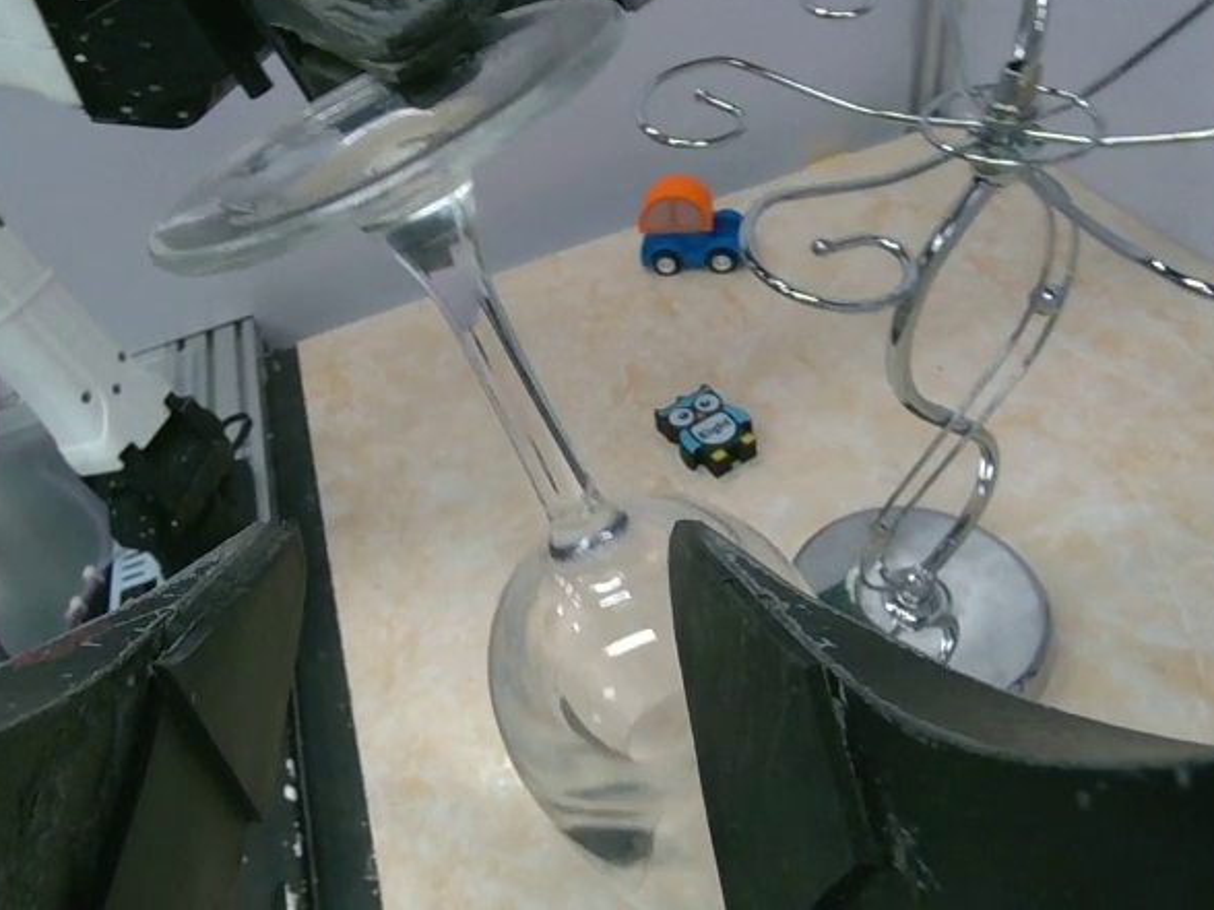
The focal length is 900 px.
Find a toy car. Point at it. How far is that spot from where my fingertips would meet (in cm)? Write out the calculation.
Where the fingertips would meet: pixel (478, 544), depth ≈ 14.9 cm
Toy car: pixel (686, 230), depth ≈ 77.6 cm
Ahead = object depth - fingertip depth = 77.6 - 14.9 = 62.7 cm
Right of the fingertips ≈ 16.4 cm
Down from the fingertips ≈ -18.6 cm
Distance = √(ahead² + right² + down²) = √(62.7² + 16.4² + (-18.6)²) = 67.4 cm
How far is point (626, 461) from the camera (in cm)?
66.1
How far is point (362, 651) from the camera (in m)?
0.595
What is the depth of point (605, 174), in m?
0.887
